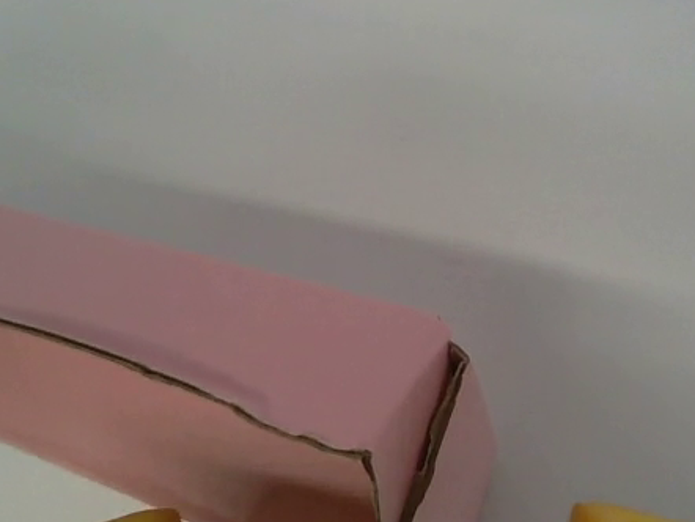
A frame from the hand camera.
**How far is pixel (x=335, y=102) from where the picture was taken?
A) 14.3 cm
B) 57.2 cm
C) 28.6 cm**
C) 28.6 cm

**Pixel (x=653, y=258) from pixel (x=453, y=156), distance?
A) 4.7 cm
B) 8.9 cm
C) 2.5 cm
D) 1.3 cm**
B) 8.9 cm

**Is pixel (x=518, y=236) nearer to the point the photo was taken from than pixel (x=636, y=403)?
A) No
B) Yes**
A) No

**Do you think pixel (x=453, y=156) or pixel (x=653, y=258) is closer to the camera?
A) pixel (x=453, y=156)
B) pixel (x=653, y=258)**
B) pixel (x=653, y=258)

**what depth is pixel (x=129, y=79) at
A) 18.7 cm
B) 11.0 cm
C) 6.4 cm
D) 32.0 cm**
D) 32.0 cm

